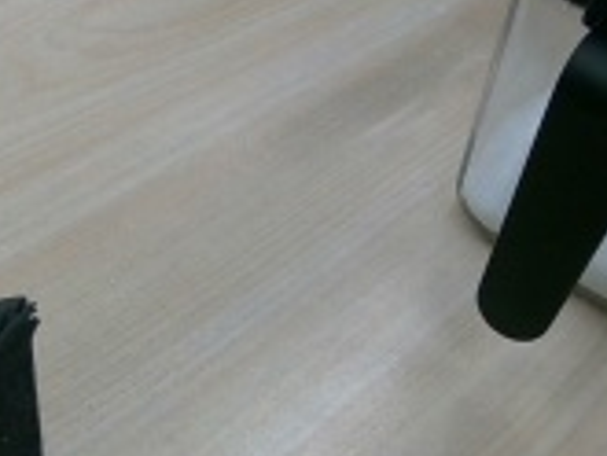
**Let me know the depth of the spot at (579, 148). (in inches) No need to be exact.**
5

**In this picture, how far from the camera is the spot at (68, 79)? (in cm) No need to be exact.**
23

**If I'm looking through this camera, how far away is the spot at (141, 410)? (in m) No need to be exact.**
0.16

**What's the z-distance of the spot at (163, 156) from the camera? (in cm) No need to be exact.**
21

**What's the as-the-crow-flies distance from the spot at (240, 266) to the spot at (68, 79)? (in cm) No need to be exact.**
9

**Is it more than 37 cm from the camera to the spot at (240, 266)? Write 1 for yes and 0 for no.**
0

